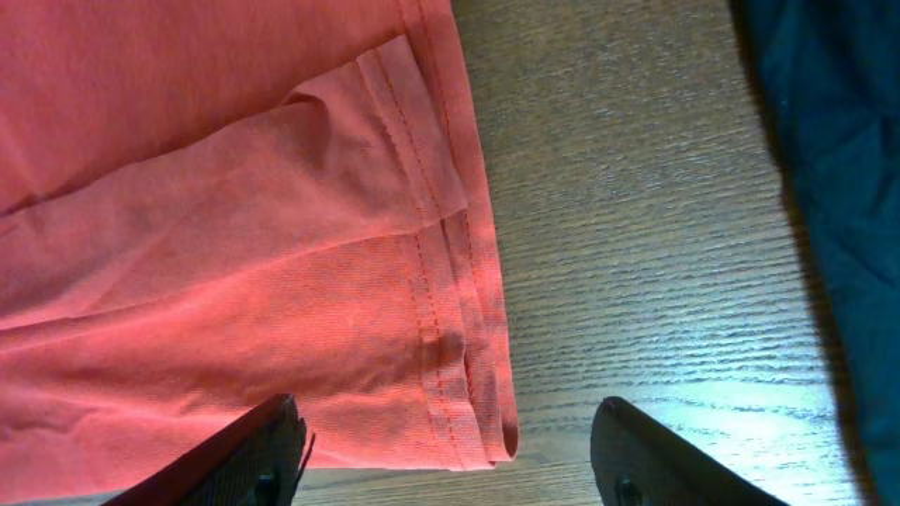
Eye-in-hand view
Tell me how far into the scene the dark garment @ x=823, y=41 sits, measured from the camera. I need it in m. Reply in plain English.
It's 0.114 meters away.

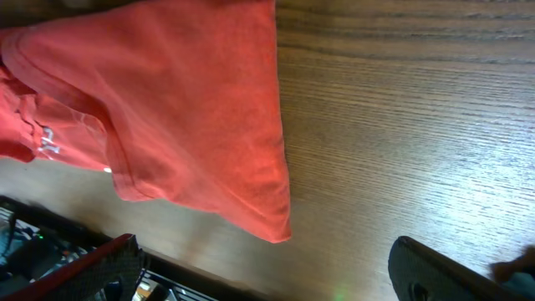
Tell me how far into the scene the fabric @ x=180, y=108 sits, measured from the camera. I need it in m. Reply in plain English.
It's 0.196 meters away.

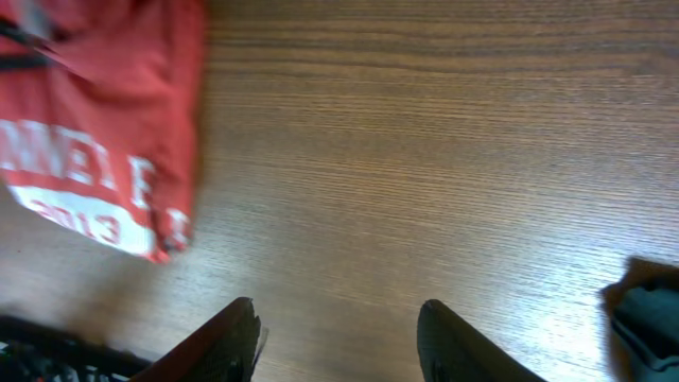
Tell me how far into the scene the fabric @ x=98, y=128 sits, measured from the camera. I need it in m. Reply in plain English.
It's 0.270 meters away.

